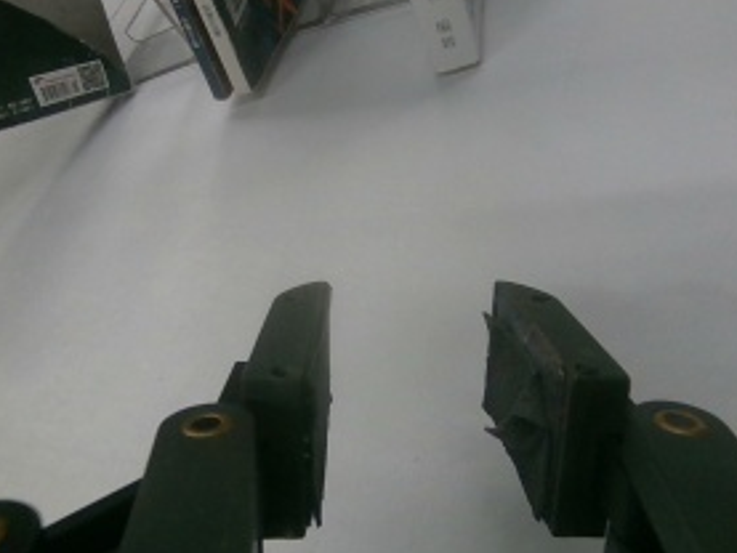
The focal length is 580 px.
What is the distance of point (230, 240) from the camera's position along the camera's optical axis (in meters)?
0.218

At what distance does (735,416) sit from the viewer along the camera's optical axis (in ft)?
0.387

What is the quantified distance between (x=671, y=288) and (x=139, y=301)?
18.1 centimetres

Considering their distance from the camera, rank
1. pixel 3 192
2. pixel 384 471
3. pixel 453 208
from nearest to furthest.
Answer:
pixel 384 471 → pixel 453 208 → pixel 3 192

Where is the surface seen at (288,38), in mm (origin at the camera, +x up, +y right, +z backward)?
(116, -39, -282)

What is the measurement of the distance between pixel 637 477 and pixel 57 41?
1.052 feet

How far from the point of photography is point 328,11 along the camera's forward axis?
0.271m

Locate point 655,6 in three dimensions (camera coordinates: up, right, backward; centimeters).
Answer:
(8.7, 9.3, -18.9)

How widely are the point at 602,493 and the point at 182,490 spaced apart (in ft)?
0.172

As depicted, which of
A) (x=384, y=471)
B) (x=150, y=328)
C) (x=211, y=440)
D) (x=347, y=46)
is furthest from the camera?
(x=347, y=46)

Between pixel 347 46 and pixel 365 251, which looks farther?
pixel 347 46

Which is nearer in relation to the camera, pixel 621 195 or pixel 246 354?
pixel 621 195

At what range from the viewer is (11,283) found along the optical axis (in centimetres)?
27.1

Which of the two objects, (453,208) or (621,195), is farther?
(453,208)

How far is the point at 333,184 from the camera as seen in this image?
21.0cm

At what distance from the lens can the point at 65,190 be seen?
29.9 centimetres

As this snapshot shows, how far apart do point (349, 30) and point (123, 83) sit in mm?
133

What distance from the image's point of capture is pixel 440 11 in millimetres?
192

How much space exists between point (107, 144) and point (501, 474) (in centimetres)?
27.0

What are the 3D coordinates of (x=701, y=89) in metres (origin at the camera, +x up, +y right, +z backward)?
(0.053, 0.093, -0.164)

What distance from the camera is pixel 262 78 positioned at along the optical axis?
0.274 meters

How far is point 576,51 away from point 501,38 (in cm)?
3.1

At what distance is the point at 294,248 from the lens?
0.200 meters
